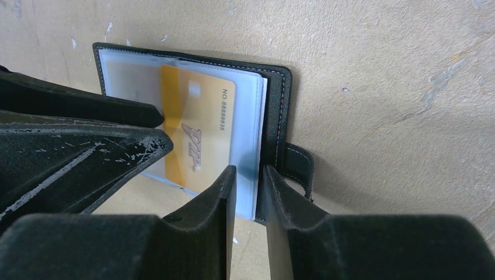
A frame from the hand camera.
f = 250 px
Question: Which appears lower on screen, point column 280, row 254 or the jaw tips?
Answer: Point column 280, row 254 is lower in the picture.

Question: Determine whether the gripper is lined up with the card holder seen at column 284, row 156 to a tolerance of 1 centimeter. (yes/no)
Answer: No

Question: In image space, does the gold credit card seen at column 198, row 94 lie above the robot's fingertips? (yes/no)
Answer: Yes.

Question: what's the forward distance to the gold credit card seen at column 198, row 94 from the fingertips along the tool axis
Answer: It's 1.3 inches.

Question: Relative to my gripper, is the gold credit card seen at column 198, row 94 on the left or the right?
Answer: The answer is left.

